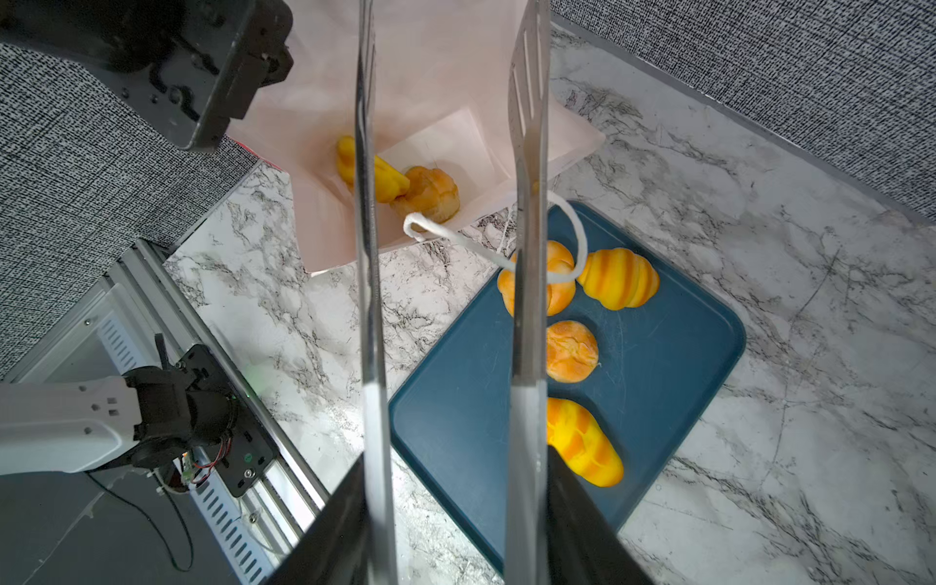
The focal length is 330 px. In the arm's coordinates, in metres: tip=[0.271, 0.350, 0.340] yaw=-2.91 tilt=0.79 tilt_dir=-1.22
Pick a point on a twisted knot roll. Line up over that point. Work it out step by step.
Twisted knot roll: pixel (430, 195)
Going straight down, the gripper lands at: (487, 418)
Gap right in the picture ≈ -0.054 m
Gap up in the picture ≈ 0.214 m
Picture right, in the arm's axes = (cos(yaw), sin(yaw)) = (cos(-2.91), sin(-2.91)) = (-0.973, -0.230)
Picture up, in the arm's axes = (-sin(yaw), cos(yaw)) = (0.230, -0.973)
Move = gap right × picture right + gap up × picture up = -0.054 × (-0.973, -0.230) + 0.214 × (0.230, -0.973) = (0.102, -0.196) m
Target = tip + move = (0.271, 0.350) + (0.102, -0.196) = (0.373, 0.154) m
Length of the move = √(0.102² + (-0.196)²) = 0.221 m
Lined up before the move (within 0.02 m)? 0.221 ≥ 0.02, so no
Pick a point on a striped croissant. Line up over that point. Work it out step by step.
Striped croissant: pixel (619, 278)
Going straight down, the gripper lands at: (487, 418)
Gap right in the picture ≈ 0.154 m
Gap up in the picture ≈ 0.143 m
Picture right, in the arm's axes = (cos(yaw), sin(yaw)) = (cos(-2.91), sin(-2.91)) = (-0.973, -0.230)
Picture up, in the arm's axes = (-sin(yaw), cos(yaw)) = (0.230, -0.973)
Move = gap right × picture right + gap up × picture up = 0.154 × (-0.973, -0.230) + 0.143 × (0.230, -0.973) = (-0.117, -0.175) m
Target = tip + move = (0.271, 0.350) + (-0.117, -0.175) = (0.154, 0.175) m
Length of the move = √((-0.117)² + (-0.175)²) = 0.211 m
Lined up before the move (within 0.02 m)? 0.211 ≥ 0.02, so no
